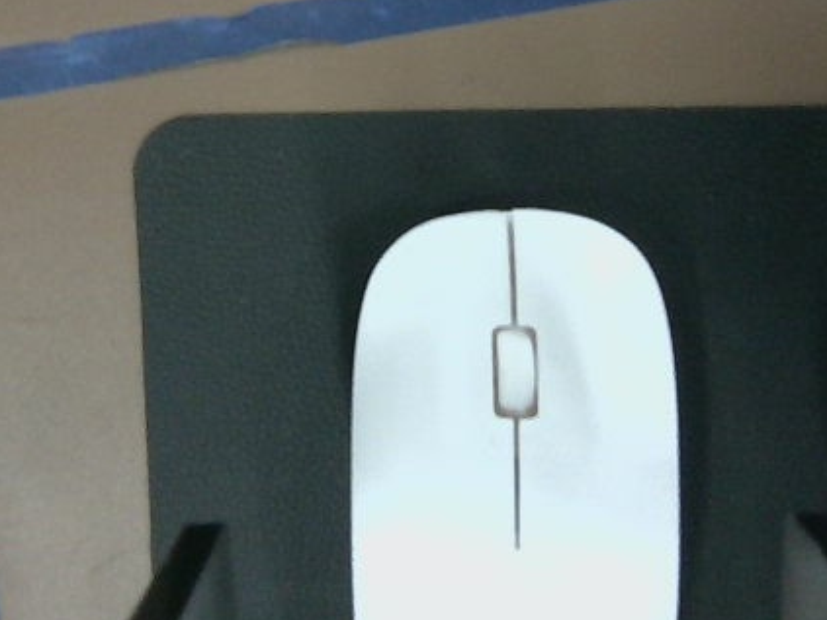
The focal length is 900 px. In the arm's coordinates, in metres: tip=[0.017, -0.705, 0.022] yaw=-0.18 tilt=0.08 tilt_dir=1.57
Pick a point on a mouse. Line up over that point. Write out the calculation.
Mouse: pixel (513, 464)
Spot straight below the gripper: (499, 515)
Gap right in the picture ≈ 0.002 m
Gap up in the picture ≈ 0.011 m
Picture right, in the arm's axes = (cos(yaw), sin(yaw)) = (cos(-0.18), sin(-0.18)) = (0.984, -0.179)
Picture up, in the arm's axes = (-sin(yaw), cos(yaw)) = (0.179, 0.984)
Move = gap right × picture right + gap up × picture up = 0.002 × (0.984, -0.179) + 0.011 × (0.179, 0.984) = (0.004, 0.010) m
Target = tip + move = (0.017, -0.705) + (0.004, 0.010) = (0.021, -0.695) m
Distance to move = √(0.004² + 0.010²) = 0.011 m
Already lined up (within 0.02 m)? 0.011 < 0.02, so yes
